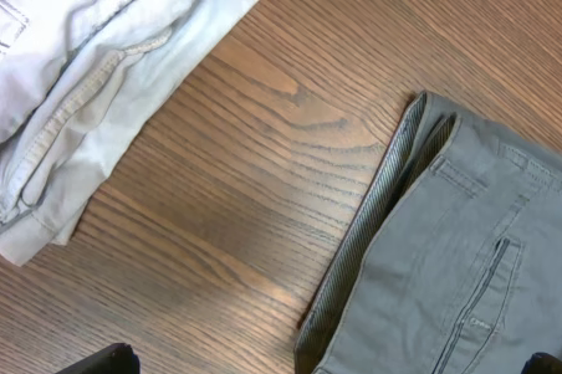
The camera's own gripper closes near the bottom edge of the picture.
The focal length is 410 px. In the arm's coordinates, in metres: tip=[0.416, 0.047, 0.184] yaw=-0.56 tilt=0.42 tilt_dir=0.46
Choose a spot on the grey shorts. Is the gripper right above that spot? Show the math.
Grey shorts: pixel (506, 260)
Where the gripper would land: (267, 245)
Gap right in the image ≈ 0.187 m
Gap up in the image ≈ -0.015 m
Image right, in the arm's axes = (cos(yaw), sin(yaw)) = (cos(-0.56), sin(-0.56)) = (0.847, -0.531)
Image up, in the arm's axes = (-sin(yaw), cos(yaw)) = (0.531, 0.847)
Move = gap right · image right + gap up · image up = 0.187 · (0.847, -0.531) + (-0.015) · (0.531, 0.847) = (0.150, -0.112) m
Target = tip + move = (0.416, 0.047) + (0.150, -0.112) = (0.566, -0.065) m
Length of the move = √(0.150² + (-0.112)²) = 0.187 m
Lined up (within 0.02 m)? 0.187 ≥ 0.02, so no
